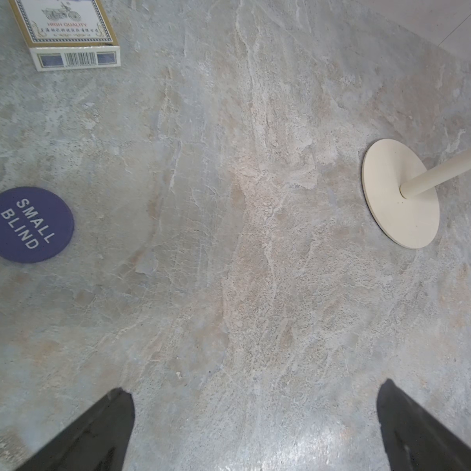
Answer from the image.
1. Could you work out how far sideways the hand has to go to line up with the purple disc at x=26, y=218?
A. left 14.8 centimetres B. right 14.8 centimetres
A.
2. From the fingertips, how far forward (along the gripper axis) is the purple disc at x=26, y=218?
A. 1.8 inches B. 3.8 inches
B.
